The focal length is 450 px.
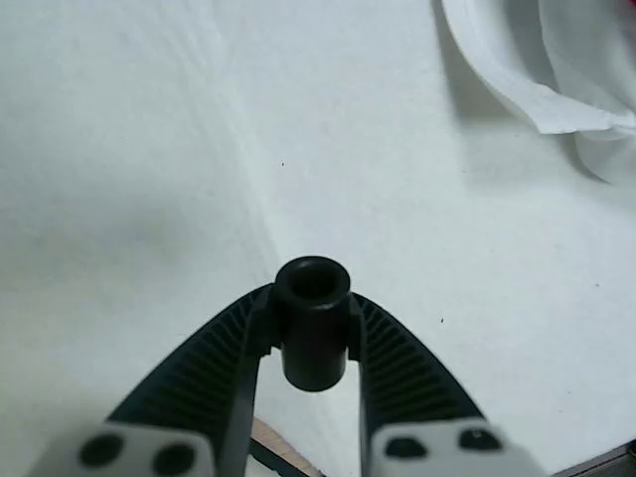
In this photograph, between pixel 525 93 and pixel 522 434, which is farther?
pixel 522 434

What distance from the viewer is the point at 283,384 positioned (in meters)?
0.226

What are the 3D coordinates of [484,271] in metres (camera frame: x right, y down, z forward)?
(0.078, 0.016, 0.224)

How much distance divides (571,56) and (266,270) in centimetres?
16.3

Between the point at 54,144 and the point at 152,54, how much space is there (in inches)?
2.31

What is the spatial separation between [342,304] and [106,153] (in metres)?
0.140

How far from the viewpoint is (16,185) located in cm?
19.8

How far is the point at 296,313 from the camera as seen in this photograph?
11.9 centimetres

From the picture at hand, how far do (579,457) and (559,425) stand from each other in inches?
0.93

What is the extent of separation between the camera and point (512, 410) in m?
0.237

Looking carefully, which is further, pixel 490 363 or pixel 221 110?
pixel 490 363

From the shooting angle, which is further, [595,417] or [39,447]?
[595,417]

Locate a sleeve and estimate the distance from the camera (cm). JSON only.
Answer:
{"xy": [313, 322], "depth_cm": 11.9}

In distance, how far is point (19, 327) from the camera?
8.14 inches

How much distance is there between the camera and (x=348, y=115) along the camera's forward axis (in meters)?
0.206

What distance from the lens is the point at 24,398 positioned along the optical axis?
212 mm

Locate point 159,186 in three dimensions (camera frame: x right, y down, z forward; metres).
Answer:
(-0.076, -0.024, 0.204)

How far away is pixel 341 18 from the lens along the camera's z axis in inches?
7.87
